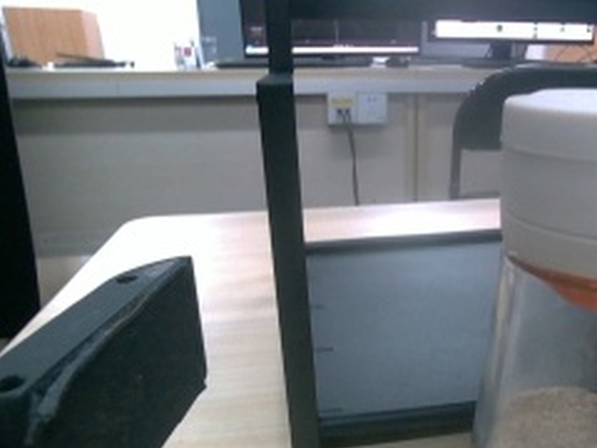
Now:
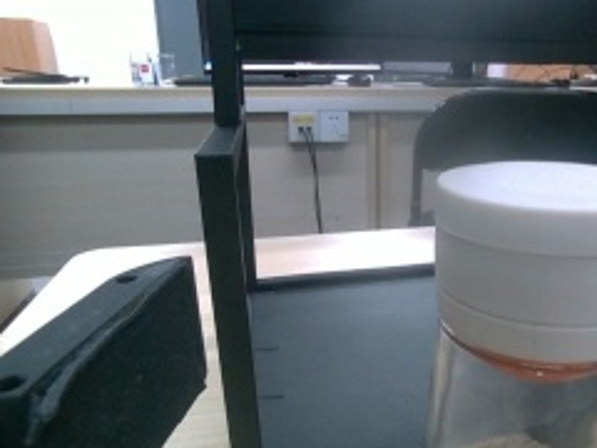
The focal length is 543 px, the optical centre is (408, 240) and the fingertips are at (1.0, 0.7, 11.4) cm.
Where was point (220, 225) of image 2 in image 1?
[280, 167]
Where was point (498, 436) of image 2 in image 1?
[555, 386]
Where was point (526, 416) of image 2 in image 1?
[587, 358]
